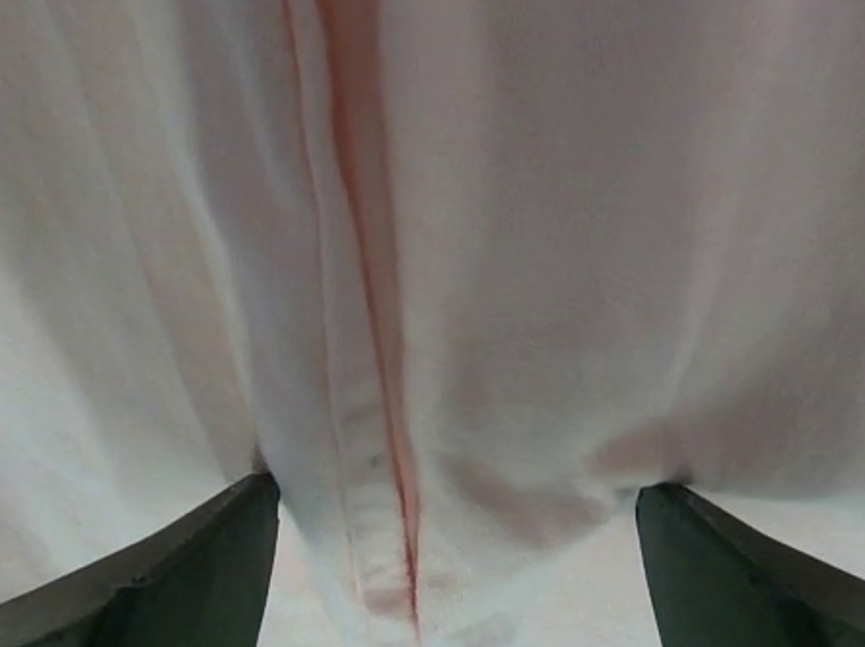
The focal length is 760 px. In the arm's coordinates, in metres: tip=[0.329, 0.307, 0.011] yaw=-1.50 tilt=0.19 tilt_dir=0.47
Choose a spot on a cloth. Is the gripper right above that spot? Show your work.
Cloth: pixel (481, 228)
Where the gripper would land: (455, 496)
Gap right in the image: about 0.004 m
Gap up in the image: about 0.059 m
Image right, in the arm's axes = (cos(yaw), sin(yaw)) = (cos(-1.50), sin(-1.50)) = (0.071, -0.997)
Image up, in the arm's axes = (-sin(yaw), cos(yaw)) = (0.997, 0.071)
Move = gap right * image right + gap up * image up = 0.004 * (0.071, -0.997) + 0.059 * (0.997, 0.071) = (0.059, 0.000) m
Goal = tip + move = (0.329, 0.307) + (0.059, 0.000) = (0.388, 0.307) m
Distance to move = sqrt(0.059^2 + 0.000^2) = 0.059 m
Lined up (within 0.02 m)? 0.059 >= 0.02, so no
